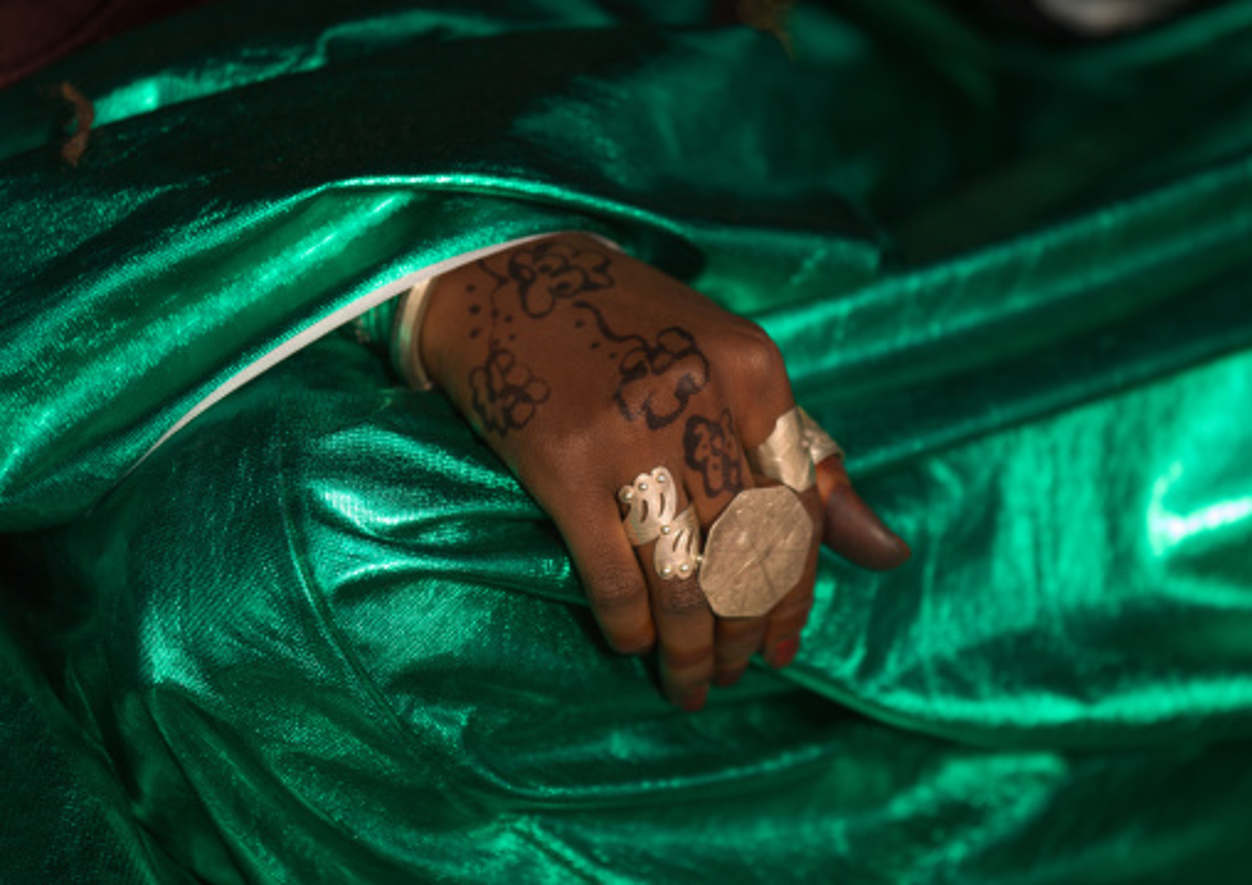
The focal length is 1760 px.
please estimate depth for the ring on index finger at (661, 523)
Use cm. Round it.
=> roughly 40 cm
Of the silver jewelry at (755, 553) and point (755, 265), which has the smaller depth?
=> the silver jewelry at (755, 553)
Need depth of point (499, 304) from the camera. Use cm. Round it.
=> roughly 42 cm
